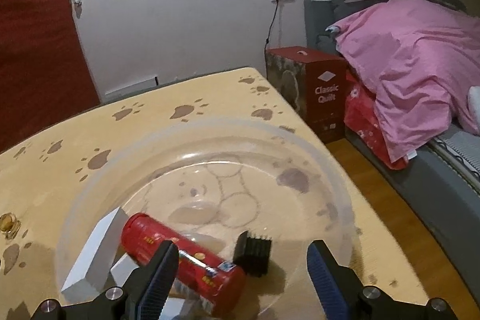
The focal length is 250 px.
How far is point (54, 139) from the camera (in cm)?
38.1
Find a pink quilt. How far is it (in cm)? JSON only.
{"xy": [422, 58], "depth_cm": 70.3}
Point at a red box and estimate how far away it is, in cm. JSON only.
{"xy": [318, 90], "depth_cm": 121.9}
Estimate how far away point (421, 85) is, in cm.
74.5
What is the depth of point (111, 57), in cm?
134.2
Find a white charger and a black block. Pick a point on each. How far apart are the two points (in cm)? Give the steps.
White charger: at (173, 312), depth ≈ 11.5 cm
Black block: at (252, 251), depth ≈ 13.9 cm
Difference in the image plane ≈ 5.2 cm
Depth difference = 13.9 - 11.5 = 2.4 cm
Total distance = √(difference in the image plane² + depth difference²) = √(5.2² + 2.4²) = 5.7 cm
